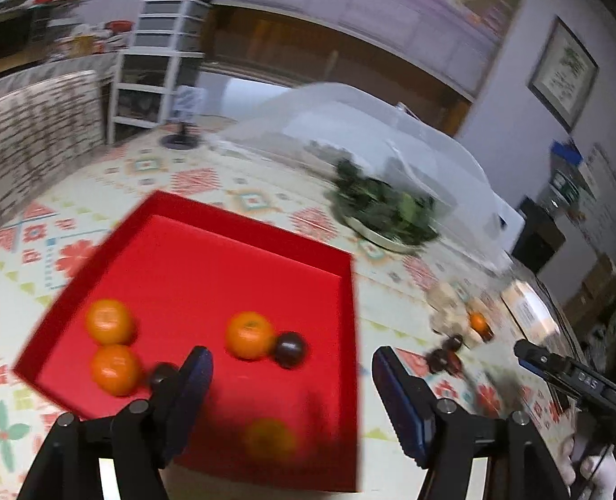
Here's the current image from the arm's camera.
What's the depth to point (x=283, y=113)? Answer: 503 mm
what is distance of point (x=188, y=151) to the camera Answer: 438 mm
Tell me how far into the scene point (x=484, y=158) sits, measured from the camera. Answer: 1342 mm
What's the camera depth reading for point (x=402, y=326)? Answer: 300 mm
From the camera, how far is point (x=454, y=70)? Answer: 1091 mm
